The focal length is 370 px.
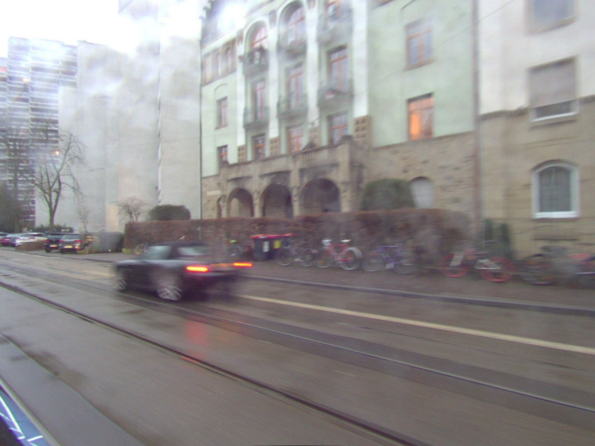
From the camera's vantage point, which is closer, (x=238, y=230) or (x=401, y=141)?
(x=238, y=230)

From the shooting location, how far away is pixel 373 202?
12.9m

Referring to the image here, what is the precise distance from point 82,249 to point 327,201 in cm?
1813

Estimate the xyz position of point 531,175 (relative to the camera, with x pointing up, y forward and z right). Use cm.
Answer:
(177, 1413, 894)

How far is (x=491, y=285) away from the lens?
8.93m

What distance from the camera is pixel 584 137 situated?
13037mm

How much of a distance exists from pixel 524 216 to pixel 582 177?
86.7 inches

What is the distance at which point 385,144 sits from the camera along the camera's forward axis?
59.5 ft

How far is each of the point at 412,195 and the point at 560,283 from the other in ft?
17.6

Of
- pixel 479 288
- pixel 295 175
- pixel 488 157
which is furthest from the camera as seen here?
pixel 295 175

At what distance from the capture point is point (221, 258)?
292 inches

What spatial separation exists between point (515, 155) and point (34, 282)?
1722 cm

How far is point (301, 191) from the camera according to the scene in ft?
62.9

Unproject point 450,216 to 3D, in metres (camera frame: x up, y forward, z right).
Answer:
(0.20, 12.34, 5.11)

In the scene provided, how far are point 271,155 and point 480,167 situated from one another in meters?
11.9

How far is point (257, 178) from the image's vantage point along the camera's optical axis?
2131 centimetres

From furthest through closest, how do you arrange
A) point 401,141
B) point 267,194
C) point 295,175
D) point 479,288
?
point 267,194 > point 295,175 > point 401,141 > point 479,288

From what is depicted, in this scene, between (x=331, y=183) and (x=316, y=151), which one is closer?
(x=316, y=151)

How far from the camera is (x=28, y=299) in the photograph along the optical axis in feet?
27.0

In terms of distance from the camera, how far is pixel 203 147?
1113 inches

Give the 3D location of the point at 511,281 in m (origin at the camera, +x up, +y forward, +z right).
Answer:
(-1.38, 9.08, 5.24)

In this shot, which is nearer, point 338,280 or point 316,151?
point 338,280

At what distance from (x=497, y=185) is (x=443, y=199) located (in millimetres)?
2226
